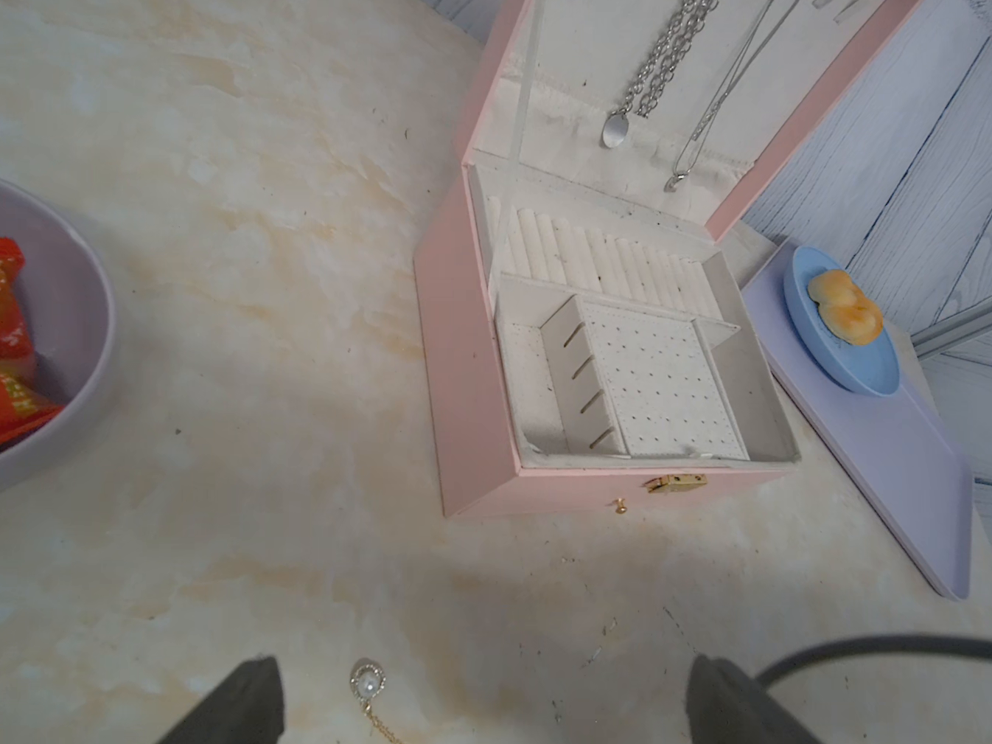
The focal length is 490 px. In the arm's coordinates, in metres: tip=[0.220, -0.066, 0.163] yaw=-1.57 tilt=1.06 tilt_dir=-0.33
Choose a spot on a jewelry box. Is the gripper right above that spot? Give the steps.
Jewelry box: pixel (677, 47)
Going straight down, the gripper lands at: (294, 676)
Offset right in the image ≈ 0.127 m
Offset up in the image ≈ 0.290 m
Image right, in the arm's axes = (cos(yaw), sin(yaw)) = (cos(-1.57), sin(-1.57)) = (0.001, -1.000)
Image up, in the arm's axes = (-sin(yaw), cos(yaw)) = (1.000, 0.001)
Move = offset right × image right + offset up × image up = 0.127 × (0.001, -1.000) + 0.290 × (1.000, 0.001) = (0.290, -0.127) m
Goal = tip + move = (0.220, -0.066) + (0.290, -0.127) = (0.510, -0.193) m
Distance to move = √(0.290² + (-0.127)²) = 0.317 m
Lined up (within 0.02 m)? 0.317 ≥ 0.02, so no
